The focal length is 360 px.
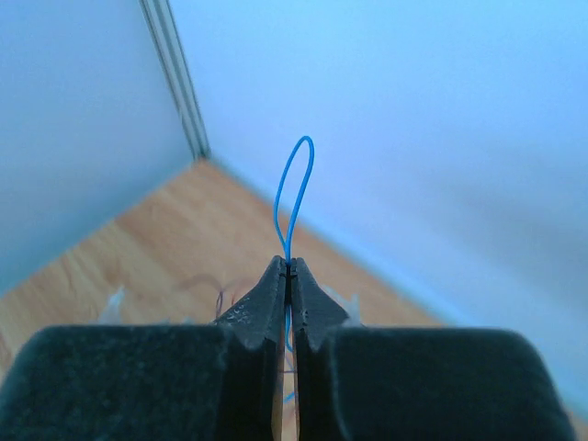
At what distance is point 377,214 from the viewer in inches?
19.88

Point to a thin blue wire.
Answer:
(295, 180)

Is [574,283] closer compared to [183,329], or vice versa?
[183,329]

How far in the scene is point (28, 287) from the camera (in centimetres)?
57.6

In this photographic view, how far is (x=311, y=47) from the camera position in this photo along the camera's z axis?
40.9 centimetres

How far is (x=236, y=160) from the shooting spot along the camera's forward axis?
724 millimetres

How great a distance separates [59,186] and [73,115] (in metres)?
0.126

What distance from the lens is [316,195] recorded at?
58.8 cm

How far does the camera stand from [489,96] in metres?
0.303

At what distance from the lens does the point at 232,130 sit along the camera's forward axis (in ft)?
2.164

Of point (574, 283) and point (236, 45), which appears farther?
point (236, 45)

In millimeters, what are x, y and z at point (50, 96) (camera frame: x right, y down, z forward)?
(-359, -180, 525)

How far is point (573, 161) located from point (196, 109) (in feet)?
2.019

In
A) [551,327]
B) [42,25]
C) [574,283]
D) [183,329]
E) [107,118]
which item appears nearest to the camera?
[183,329]

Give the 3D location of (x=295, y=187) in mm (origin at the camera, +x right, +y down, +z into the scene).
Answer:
(7, -53, 627)

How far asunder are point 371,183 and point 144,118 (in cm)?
44.0

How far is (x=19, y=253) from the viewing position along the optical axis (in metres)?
0.610

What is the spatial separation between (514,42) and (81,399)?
0.335 metres
